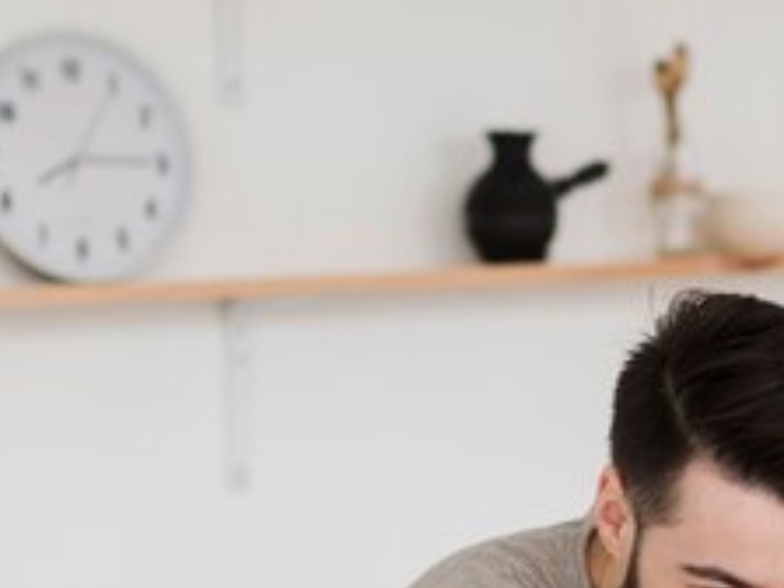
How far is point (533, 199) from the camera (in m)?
3.51
